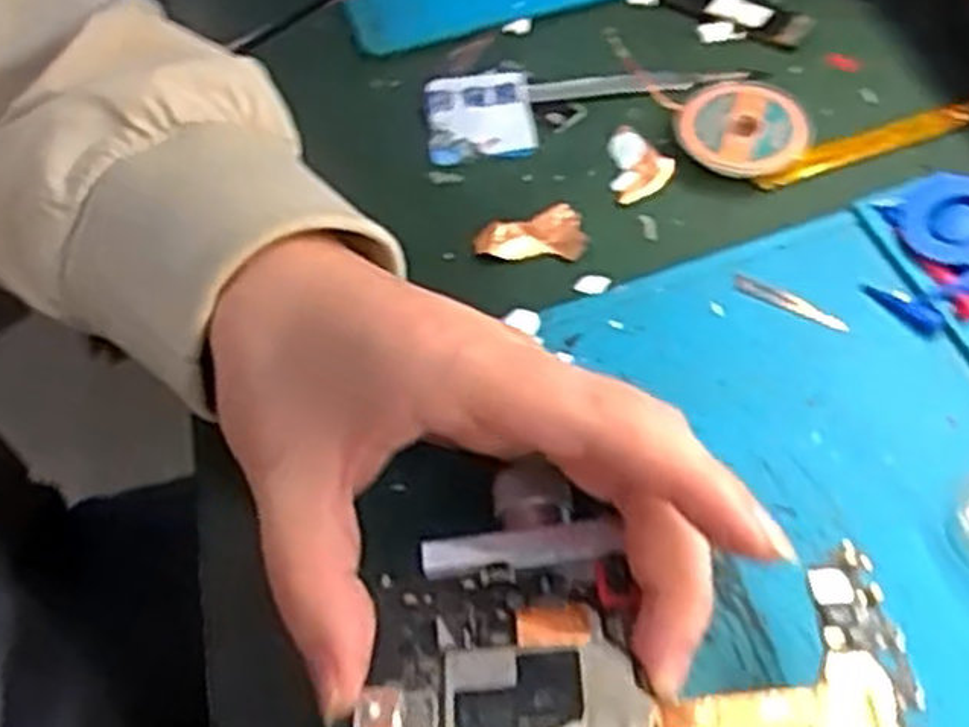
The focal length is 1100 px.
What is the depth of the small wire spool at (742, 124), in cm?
39.8
